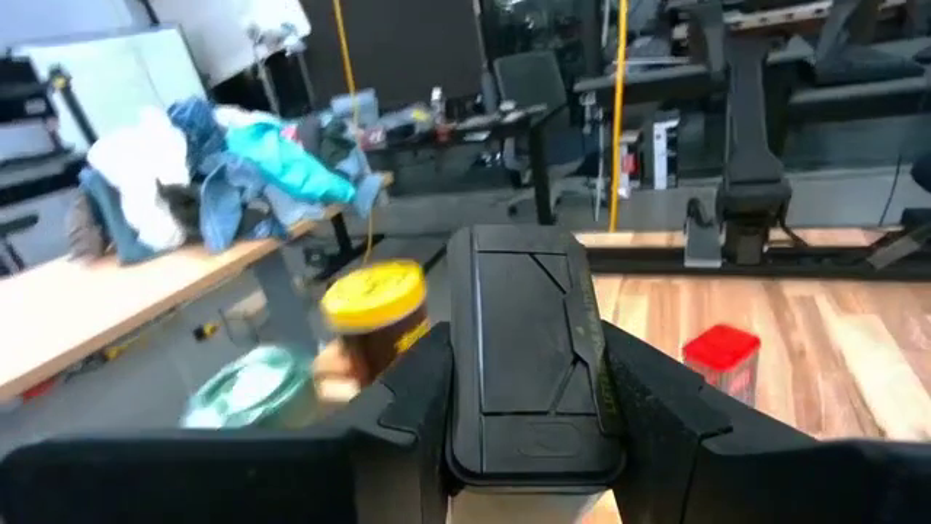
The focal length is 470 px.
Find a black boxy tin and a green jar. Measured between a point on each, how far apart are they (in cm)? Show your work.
Black boxy tin: at (534, 428), depth ~ 8.1 cm
Green jar: at (256, 395), depth ~ 17.0 cm
Offset in the image plane ~ 9.1 cm
Depth offset = 17.0 - 8.1 = 8.9 cm
Total distance = sqrt(offset in the image plane**2 + depth offset**2) = sqrt(9.1**2 + 8.9**2) = 12.7 cm
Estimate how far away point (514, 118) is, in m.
1.957
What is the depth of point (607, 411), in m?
0.083
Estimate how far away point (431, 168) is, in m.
3.530
